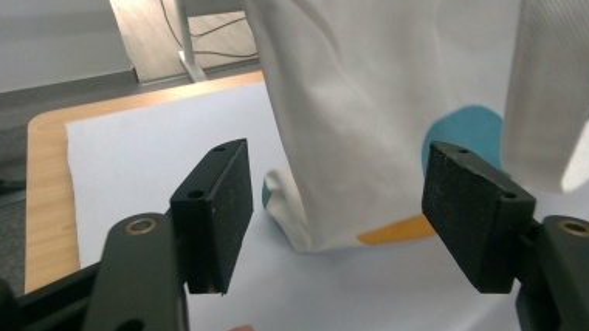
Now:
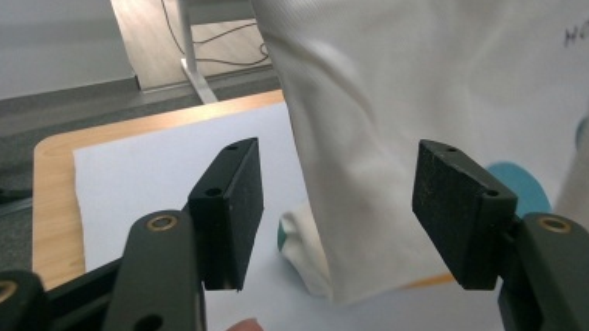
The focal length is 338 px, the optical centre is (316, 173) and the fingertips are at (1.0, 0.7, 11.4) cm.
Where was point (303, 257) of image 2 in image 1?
[286, 214]
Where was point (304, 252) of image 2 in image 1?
[287, 209]
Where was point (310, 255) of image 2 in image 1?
[293, 211]
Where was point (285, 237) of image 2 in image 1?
[270, 194]
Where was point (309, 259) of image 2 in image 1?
[292, 214]
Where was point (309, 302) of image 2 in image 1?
[294, 260]
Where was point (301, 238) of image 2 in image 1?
[284, 195]
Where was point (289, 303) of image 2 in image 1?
[274, 263]
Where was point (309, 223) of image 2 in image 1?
[290, 177]
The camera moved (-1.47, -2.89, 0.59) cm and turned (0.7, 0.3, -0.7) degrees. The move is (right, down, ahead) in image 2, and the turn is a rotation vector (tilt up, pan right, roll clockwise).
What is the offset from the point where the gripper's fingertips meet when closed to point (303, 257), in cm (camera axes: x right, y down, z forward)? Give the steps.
In image 1: (286, 214)
Lens distortion: small
Corrected for the turn = (286, 214) rotated by (-0.7, -0.3, 0.7) degrees = (284, 218)
Shift in y = 218 − 257 = -39 px
Pixels from centre = 218 − 173 = 45 px
Depth = (focal length × move down − pixels from centre × move ahead) / shift = (338 × (-2.89) − 45 × 0.59) / (-39) = (-976.82 − 26.55) / (-39) = -1003.37 / (-39) = 25.7 cm
Right of the camera = (x − centre x) × depth / focal length = (303 − 316) × 25.7 / 338 = -1.0 cm
Down from the camera = (y − centre y) × depth / focal length = (257 − 173) × 25.7 / 338 = 6.4 cm
From the fingertips = (right, down, depth) − fingertips = (-1.0, 6.4, 25.7) − (1.0, 0.7, 11.4) = (-2.0, 5.7, 14.3) cm
Would the fingertips close on that exact spot? no
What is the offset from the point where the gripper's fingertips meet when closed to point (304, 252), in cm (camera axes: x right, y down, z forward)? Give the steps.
In image 1: (287, 209)
Lens distortion: small
Corrected for the turn = (287, 209) rotated by (-0.7, -0.3, 0.7) degrees = (285, 213)
Shift in y = 213 − 252 = -39 px
Pixels from centre = 213 − 173 = 40 px
Depth = (focal length × move down − pixels from centre × move ahead) / shift = (338 × (-2.89) − 40 × 0.59) / (-39) = (-976.82 − 23.6) / (-39) = -1000.42 / (-39) = 25.7 cm
Right of the camera = (x − centre x) × depth / focal length = (304 − 316) × 25.7 / 338 = -0.9 cm
Down from the camera = (y − centre y) × depth / focal length = (252 − 173) × 25.7 / 338 = 6.0 cm
From the fingertips = (right, down, depth) − fingertips = (-0.9, 6.0, 25.7) − (1.0, 0.7, 11.4) = (-1.9, 5.3, 14.3) cm
Would the fingertips close on that exact spot? no
